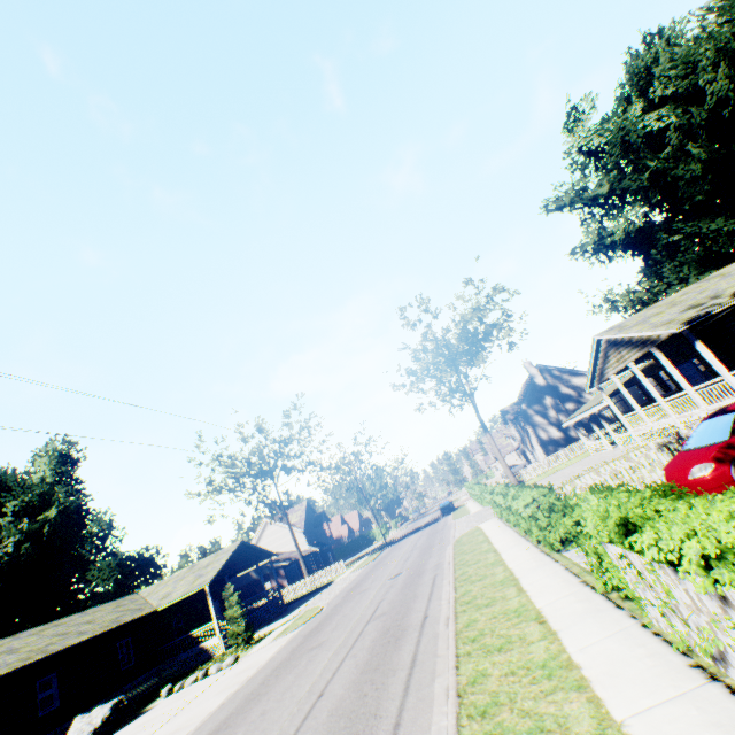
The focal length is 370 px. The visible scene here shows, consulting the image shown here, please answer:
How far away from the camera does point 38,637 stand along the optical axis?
2223cm

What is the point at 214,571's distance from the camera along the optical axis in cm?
2777

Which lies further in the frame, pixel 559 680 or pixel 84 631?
pixel 84 631

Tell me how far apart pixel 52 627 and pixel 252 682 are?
66.7ft

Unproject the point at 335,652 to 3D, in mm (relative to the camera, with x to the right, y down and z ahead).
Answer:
(-1043, 9428, 12141)

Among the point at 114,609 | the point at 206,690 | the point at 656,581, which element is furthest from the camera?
the point at 114,609

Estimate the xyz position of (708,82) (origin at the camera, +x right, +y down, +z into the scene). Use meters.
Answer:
(33.62, -28.17, 36.28)

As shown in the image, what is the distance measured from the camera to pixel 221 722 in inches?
429

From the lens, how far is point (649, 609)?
206 inches

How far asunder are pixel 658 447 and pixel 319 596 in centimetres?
2617

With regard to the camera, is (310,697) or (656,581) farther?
(310,697)

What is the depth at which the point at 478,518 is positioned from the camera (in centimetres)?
2764

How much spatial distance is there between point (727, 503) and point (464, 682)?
528cm

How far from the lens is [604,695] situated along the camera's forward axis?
178 inches

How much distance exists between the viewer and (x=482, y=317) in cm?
3928

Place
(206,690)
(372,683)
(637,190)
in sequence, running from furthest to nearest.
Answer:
(637,190)
(206,690)
(372,683)

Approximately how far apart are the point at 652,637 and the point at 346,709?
6265mm

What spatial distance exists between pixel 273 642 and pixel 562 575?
16.9 metres

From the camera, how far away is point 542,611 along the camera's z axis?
24.6 ft

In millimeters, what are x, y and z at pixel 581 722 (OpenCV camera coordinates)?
(2484, 4122, 4262)

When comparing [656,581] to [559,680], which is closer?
[656,581]

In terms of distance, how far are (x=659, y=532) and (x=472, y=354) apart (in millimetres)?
41036

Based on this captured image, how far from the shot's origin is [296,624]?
68.8 ft
